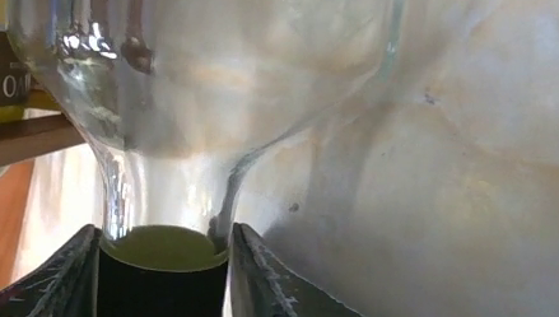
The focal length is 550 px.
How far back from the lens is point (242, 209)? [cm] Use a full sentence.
Seen from the camera, point (242, 209) lies at a depth of 16.0 centimeters.
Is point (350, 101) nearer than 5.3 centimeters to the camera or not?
nope
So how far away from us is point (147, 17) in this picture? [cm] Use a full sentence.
The distance from the camera to point (147, 17) is 9.9 centimeters.
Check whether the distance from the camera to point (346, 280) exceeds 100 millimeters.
yep
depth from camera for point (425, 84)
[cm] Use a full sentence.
Relative to the camera, point (425, 84) sits at a depth of 10.9 centimeters.
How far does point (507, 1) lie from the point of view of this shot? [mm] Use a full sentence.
Seen from the camera, point (507, 1) lies at a depth of 96 millimeters.
